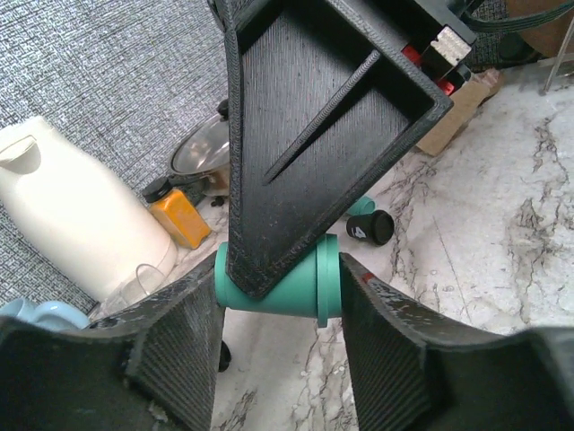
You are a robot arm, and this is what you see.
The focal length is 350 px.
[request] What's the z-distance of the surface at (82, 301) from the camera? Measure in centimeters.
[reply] 54.9
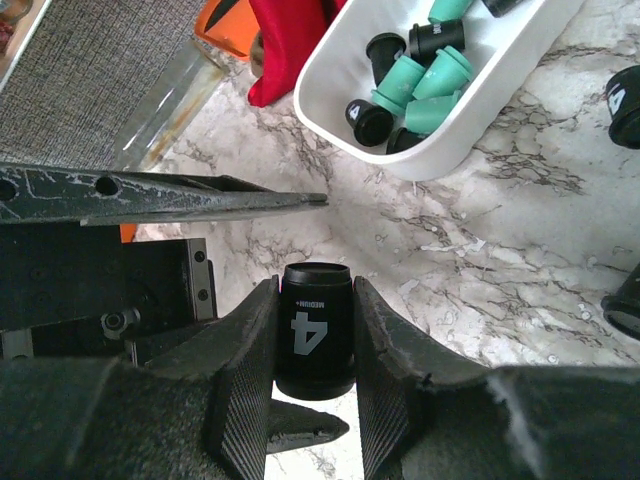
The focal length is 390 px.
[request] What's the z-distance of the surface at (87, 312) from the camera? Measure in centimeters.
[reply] 15.7
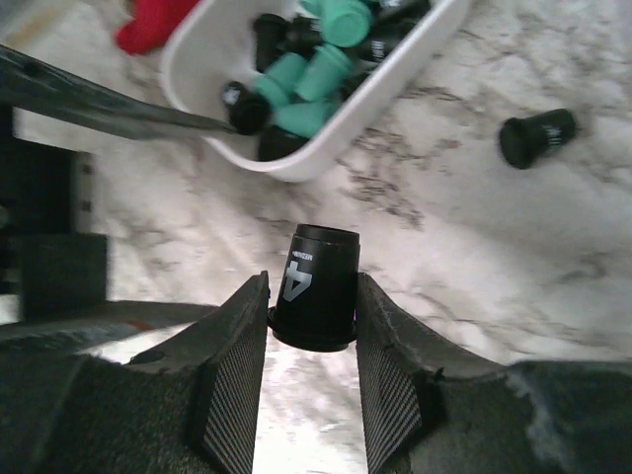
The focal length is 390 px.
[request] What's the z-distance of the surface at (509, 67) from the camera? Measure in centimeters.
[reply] 29.3
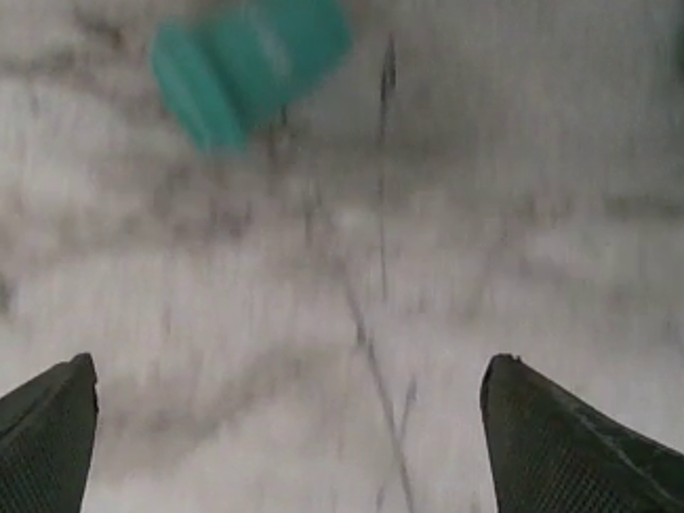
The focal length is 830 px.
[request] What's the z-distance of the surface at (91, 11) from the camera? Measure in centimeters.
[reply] 21.9
